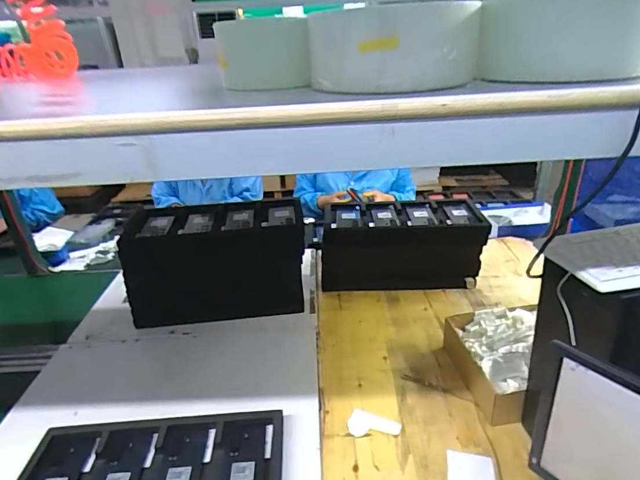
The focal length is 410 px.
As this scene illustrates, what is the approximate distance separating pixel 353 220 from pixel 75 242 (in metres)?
1.317

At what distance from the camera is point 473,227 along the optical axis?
118.5 centimetres

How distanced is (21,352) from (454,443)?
1168mm

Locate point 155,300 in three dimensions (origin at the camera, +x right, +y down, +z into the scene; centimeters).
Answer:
(-47.6, 17.5, 119.7)

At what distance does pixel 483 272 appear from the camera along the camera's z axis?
52.42 inches

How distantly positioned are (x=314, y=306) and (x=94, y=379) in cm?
62.6

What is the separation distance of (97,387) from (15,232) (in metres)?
0.758

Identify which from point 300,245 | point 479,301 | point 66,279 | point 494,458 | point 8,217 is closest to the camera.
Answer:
point 494,458

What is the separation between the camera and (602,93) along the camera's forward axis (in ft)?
1.241

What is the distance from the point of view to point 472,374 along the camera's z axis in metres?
0.903

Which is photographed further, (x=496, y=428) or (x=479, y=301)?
(x=479, y=301)

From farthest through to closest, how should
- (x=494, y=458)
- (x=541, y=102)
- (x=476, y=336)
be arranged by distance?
(x=476, y=336) > (x=494, y=458) > (x=541, y=102)

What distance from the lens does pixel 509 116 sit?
1.275 ft

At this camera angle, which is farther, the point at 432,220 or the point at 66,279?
the point at 66,279

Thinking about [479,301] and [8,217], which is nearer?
[479,301]

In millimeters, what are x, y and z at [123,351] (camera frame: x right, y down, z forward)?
(-543, 307, 1147)

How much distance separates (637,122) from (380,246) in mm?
855

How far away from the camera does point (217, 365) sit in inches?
43.20

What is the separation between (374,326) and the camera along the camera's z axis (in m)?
1.156

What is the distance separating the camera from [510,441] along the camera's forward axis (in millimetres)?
826

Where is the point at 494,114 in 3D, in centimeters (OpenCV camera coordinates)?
(16.5, -11.9, 39.0)

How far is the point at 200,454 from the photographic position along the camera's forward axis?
802 mm

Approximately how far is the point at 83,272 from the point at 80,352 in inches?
21.56
